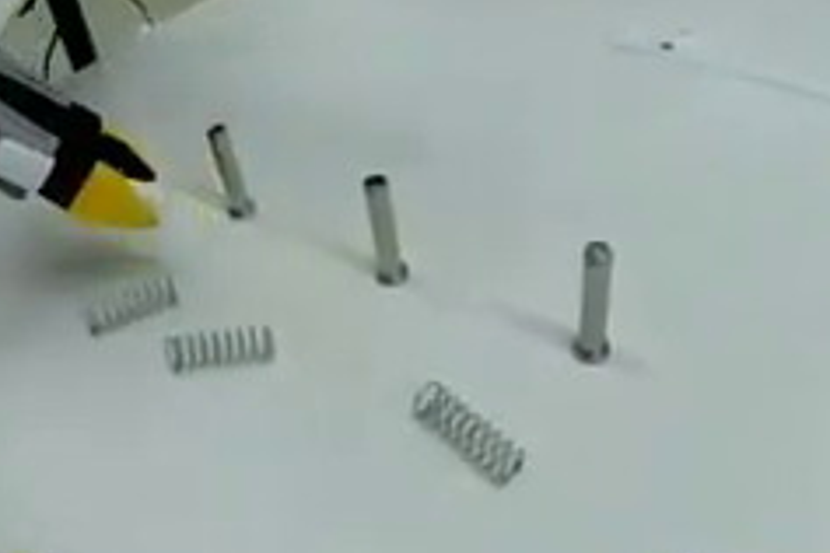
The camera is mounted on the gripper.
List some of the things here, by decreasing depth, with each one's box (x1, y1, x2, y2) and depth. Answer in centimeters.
- metal spring: [88, 273, 179, 336], 38.7 cm
- metal cylindrical pin: [364, 175, 410, 287], 36.0 cm
- metal spring: [165, 326, 277, 374], 34.8 cm
- metal cylindrical pin: [574, 242, 613, 364], 27.5 cm
- metal spring: [413, 382, 525, 486], 27.0 cm

